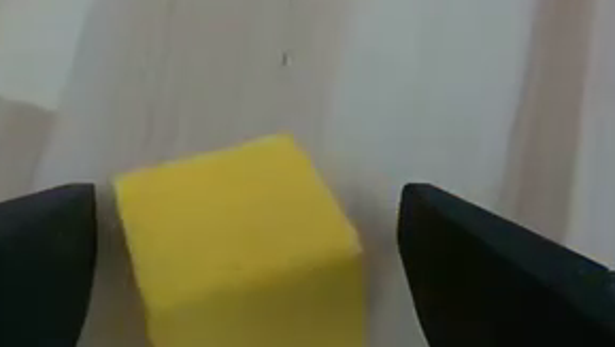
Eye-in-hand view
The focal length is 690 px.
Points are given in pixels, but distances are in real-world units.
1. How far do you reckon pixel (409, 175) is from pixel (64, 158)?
Approximately 2.2 in.
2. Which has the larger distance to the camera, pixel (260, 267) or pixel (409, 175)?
Pixel (409, 175) is farther.
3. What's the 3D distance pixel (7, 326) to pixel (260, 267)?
That's roughly 1.4 in.
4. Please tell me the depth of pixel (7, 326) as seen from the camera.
Looks like 2.7 in.
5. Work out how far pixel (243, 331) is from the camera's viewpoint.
It's about 3.8 in away.
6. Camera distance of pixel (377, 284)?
I'd estimate 4.5 in.
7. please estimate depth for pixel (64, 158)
Estimated at 4.1 in.
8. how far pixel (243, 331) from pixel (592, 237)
I'd say 2.4 in.
